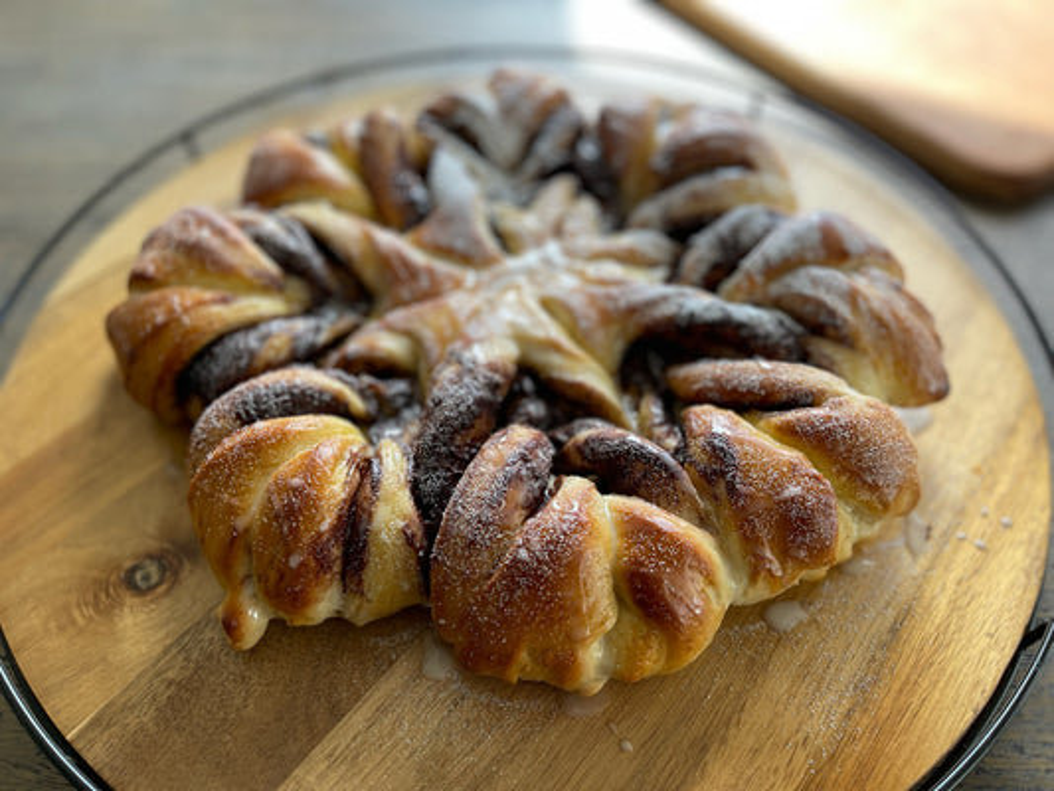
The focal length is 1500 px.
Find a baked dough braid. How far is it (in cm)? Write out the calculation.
Pixel: (528, 378)
Opposite edges: (119, 360), (938, 396)
Span in the image = sqrt((938 - 119)**2 + (396 - 360)**2) = 820 px
Physical span ~ 28.0 cm
Distance = focal length * physical span / span in the image = 1500 * 28.0 / 820 = 51.2 cm
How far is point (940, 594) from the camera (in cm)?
49.6
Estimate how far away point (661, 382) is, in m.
0.522
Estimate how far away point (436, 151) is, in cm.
59.0
